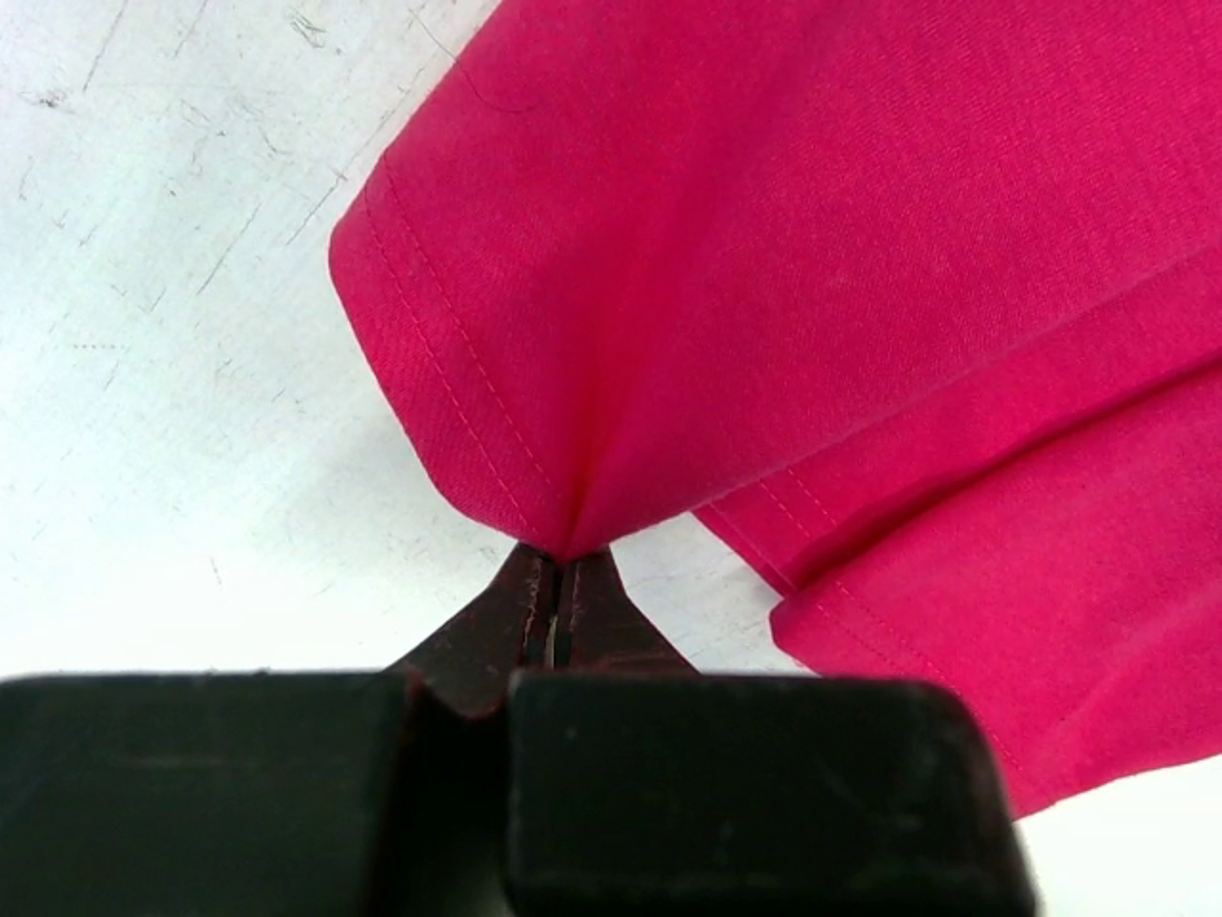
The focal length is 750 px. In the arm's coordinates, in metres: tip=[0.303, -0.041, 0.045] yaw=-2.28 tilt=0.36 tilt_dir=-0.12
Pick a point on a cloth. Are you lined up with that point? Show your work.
Cloth: at (821, 289)
Going straight down, the gripper lands at: (604, 458)
Offset right in the picture: about 0.040 m
Offset up in the picture: about 0.054 m
Picture right, in the arm's axes = (cos(yaw), sin(yaw)) = (cos(-2.28), sin(-2.28)) = (-0.651, -0.759)
Picture up, in the arm's axes = (-sin(yaw), cos(yaw)) = (0.759, -0.651)
Move = offset right * picture right + offset up * picture up = 0.040 * (-0.651, -0.759) + 0.054 * (0.759, -0.651) = (0.015, -0.066) m
Target = tip + move = (0.303, -0.041) + (0.015, -0.066) = (0.318, -0.107) m
Distance to move = sqrt(0.015^2 + (-0.066)^2) = 0.068 m
Lined up (within 0.02 m)? 0.068 >= 0.02, so no
